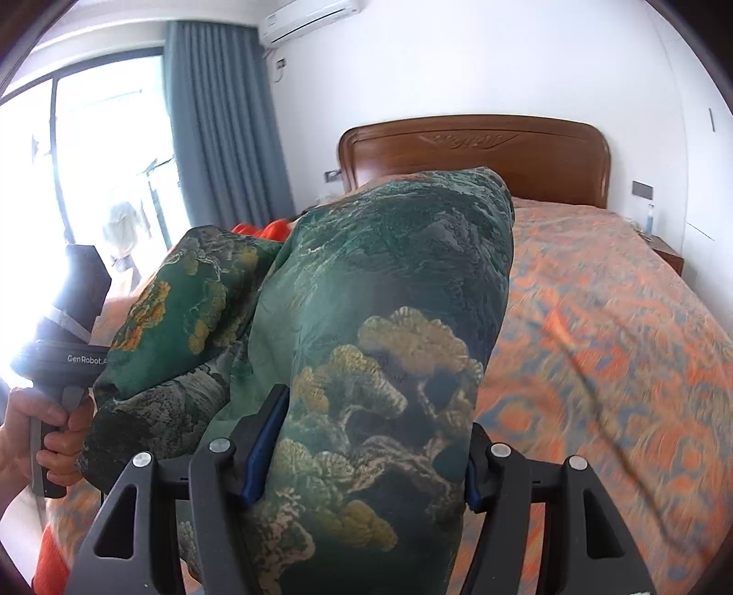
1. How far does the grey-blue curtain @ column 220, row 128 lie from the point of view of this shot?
It's 148.6 cm away.
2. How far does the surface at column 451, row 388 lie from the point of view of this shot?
It's 7.9 cm away.
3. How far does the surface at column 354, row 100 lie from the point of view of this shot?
It's 158.2 cm away.
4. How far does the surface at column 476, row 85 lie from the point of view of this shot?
It's 119.4 cm away.
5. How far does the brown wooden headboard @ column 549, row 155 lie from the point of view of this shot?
It's 116.7 cm away.
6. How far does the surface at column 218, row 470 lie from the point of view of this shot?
It's 6.1 cm away.
